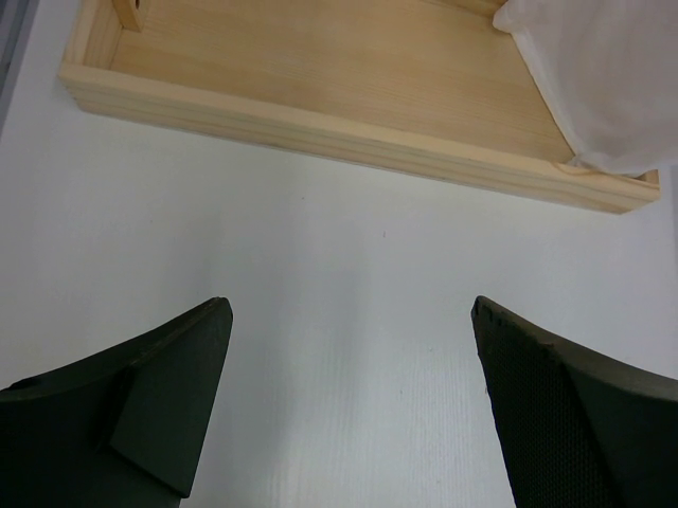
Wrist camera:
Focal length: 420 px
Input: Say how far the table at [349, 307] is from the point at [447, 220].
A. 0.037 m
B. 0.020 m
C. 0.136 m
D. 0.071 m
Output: C
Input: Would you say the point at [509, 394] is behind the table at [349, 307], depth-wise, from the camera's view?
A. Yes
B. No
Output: B
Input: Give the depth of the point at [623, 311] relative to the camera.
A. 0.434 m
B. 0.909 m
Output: A
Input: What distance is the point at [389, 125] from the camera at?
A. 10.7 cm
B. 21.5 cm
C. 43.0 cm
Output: C
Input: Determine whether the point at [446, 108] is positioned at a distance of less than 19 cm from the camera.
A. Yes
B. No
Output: B
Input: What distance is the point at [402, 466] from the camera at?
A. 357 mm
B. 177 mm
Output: A
